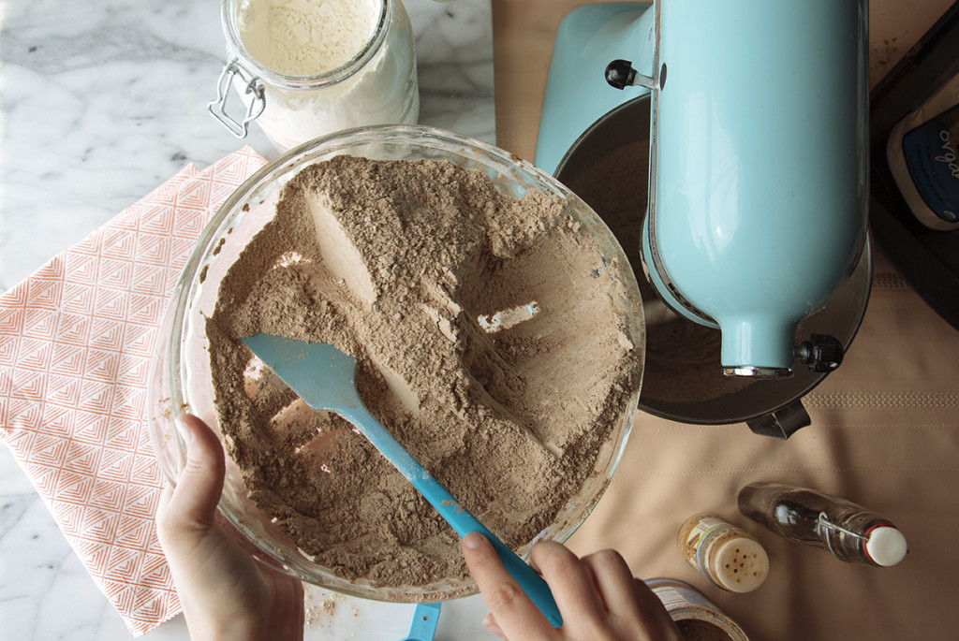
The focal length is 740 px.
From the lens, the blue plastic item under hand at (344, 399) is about 0.449 meters away.
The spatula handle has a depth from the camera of 0.442 meters.
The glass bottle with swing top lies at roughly 0.624 meters from the camera.
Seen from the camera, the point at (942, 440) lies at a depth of 0.690 meters.
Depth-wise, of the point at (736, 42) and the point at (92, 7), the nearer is the point at (736, 42).
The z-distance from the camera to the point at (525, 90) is 0.700 meters.
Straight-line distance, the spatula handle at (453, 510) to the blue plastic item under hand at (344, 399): 0.094 meters.
